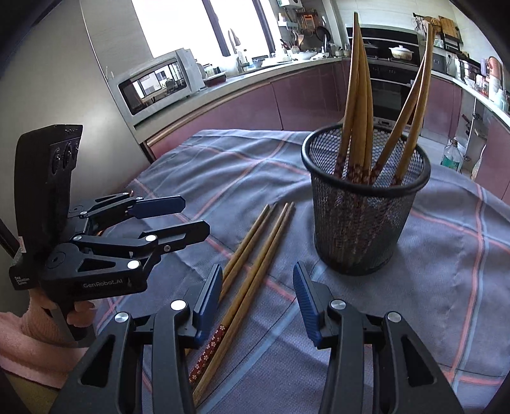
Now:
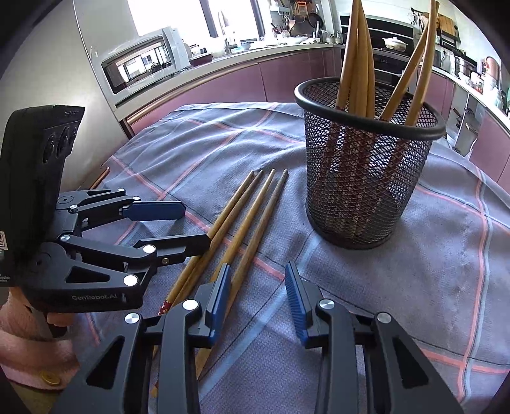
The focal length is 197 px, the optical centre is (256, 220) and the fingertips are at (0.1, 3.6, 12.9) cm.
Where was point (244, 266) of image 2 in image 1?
[261, 288]
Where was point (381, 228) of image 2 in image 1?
[377, 257]
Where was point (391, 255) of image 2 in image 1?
[386, 279]
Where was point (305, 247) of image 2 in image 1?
[312, 274]
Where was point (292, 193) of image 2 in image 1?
[303, 226]
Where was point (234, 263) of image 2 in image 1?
[253, 286]
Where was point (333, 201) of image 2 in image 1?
[336, 235]
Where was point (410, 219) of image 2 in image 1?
[406, 246]
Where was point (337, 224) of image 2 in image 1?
[339, 254]
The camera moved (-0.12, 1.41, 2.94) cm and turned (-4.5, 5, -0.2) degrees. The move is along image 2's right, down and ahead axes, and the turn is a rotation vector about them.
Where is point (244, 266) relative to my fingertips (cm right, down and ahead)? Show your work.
Same point in image 1: (261, 288)
Lens distortion: small
With the camera's turn undone = (261, 288) rotated by (4.5, -5, 0.2) degrees = (244, 271)
Shift in y = 271 − 266 = 5 px, too small to triangulate
Depth by eye ≈ 13.7 cm
Right of the camera = (x − centre x) × depth ÷ focal length = (244 − 256) × 13.7 ÷ 197 = -0.8 cm
Down from the camera = (y − centre y) × depth ÷ focal length = (266 − 220) × 13.7 ÷ 197 = 3.2 cm
Offset = (right, down, depth) − fingertips = (-0.8, 3.2, 13.7) − (0.1, 3.6, 12.9) = (-0.9, -0.4, 0.8) cm
Would closing now pinch that exact spot? maybe
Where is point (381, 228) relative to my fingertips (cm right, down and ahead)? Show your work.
Same point in image 1: (377, 257)
Lens distortion: noticeable, but triangulation still works here
With the camera's turn undone = (377, 257) rotated by (4.5, -5, 0.2) degrees = (353, 240)
Shift in x = 353 − 381 = -28 px
Pixels from centre = 353 − 256 = 97 px
Depth = (focal length × move right − pixels from centre × move ahead) ÷ shift = (197 × (-0.12) − 97 × 2.94) ÷ (-28) = (-23.64 − 285.18) ÷ (-28) = -308.82 ÷ (-28) = 11.0 cm
Right of the camera ≈ 8.3 cm
Down from the camera ≈ 0.5 cm
Offset = (right, down, depth) − fingertips = (8.3, 0.5, 11.0) − (0.1, 3.6, 12.9) = (8.2, -3.1, -1.9) cm
Would closing now pinch that exact spot? no
